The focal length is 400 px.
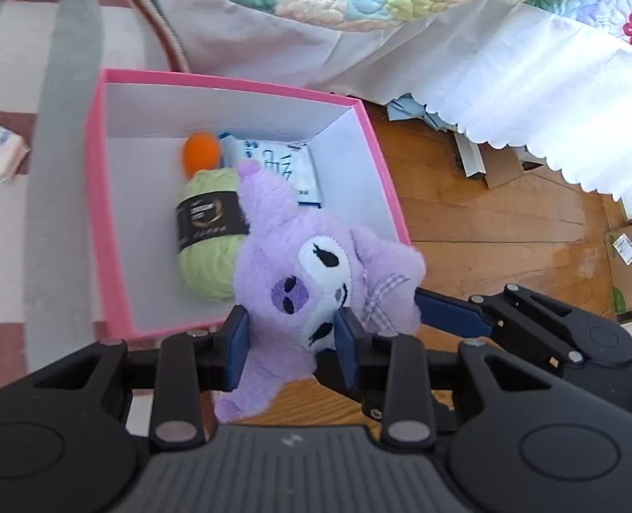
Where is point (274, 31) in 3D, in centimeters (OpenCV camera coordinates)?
(-3.7, -21.5, 33.6)

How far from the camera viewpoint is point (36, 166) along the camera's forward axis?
11.69 inches

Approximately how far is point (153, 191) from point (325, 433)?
13.89 inches

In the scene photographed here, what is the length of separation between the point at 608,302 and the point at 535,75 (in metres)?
1.329

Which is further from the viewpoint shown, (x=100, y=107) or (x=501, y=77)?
(x=501, y=77)

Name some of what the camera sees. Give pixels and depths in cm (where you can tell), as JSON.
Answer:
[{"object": "orange ball", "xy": [202, 151], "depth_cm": 37.1}, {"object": "green yarn ball", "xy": [206, 236], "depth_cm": 32.0}, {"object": "wooden floor", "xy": [498, 226], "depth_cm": 77.0}, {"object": "blue-and-white packet", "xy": [280, 165]}, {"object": "purple plush toy", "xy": [313, 268], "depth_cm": 15.3}, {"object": "pink box", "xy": [97, 193]}]

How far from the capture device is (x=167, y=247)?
35.9 centimetres

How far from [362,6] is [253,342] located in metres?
0.312

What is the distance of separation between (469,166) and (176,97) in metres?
0.577

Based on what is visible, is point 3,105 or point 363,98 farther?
point 363,98

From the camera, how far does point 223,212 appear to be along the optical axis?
0.328 metres

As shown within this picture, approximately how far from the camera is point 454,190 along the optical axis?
699 millimetres

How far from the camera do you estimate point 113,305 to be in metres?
0.257

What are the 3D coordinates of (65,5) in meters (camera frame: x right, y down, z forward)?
(-0.270, -0.269, 0.300)

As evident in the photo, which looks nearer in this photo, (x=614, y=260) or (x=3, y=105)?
(x=3, y=105)

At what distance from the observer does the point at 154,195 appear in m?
0.362

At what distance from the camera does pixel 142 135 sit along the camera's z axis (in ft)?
1.190

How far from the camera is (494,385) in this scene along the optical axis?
74mm
